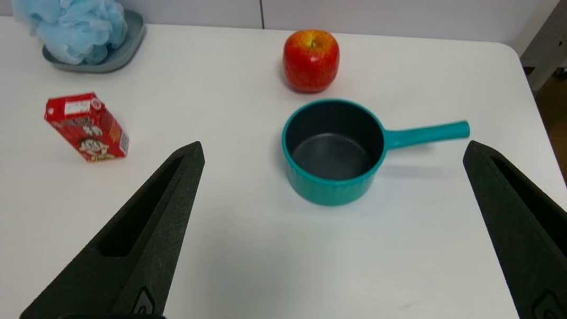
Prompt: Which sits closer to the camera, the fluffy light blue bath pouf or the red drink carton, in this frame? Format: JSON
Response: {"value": "red drink carton"}

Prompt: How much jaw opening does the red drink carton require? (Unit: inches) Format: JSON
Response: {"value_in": 2.3}

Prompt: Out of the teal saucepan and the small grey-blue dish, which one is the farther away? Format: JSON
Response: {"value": "small grey-blue dish"}

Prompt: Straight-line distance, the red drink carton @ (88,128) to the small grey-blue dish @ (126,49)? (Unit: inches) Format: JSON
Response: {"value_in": 7.7}

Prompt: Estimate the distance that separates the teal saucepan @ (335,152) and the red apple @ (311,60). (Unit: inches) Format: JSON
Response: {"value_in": 4.8}

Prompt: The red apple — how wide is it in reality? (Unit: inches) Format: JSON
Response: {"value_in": 3.0}

